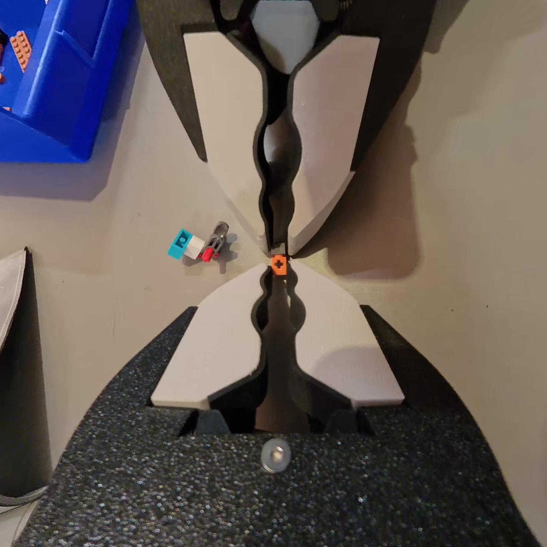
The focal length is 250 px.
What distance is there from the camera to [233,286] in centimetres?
10.5

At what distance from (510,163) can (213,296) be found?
0.534ft

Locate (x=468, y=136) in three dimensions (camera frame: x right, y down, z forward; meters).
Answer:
(0.106, -0.074, 0.139)

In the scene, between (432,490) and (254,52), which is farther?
(254,52)

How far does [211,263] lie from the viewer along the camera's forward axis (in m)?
0.16

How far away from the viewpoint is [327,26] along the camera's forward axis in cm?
9.2

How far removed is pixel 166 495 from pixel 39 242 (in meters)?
0.23

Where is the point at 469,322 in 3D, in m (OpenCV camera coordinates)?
(0.095, 0.024, 0.121)

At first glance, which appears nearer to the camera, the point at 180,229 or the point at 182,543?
the point at 182,543

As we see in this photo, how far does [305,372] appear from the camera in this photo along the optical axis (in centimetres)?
6.9

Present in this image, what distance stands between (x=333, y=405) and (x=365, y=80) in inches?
4.10

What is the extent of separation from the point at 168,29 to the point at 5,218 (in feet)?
0.75

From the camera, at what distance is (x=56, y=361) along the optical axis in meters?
0.18

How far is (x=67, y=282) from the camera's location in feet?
0.61

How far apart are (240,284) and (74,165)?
0.20m

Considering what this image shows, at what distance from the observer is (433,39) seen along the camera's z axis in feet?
0.51

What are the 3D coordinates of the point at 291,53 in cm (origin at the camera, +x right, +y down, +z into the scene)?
(0.7, -8.5, 10.2)

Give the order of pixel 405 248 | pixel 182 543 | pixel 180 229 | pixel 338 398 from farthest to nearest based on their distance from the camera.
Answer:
pixel 180 229 → pixel 405 248 → pixel 338 398 → pixel 182 543

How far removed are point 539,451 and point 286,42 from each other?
0.646 ft

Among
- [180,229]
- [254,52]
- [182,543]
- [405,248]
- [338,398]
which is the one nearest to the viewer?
[182,543]

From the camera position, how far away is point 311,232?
13.2 centimetres

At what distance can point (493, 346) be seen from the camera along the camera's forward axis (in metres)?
0.12

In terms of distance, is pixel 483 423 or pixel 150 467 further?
pixel 483 423
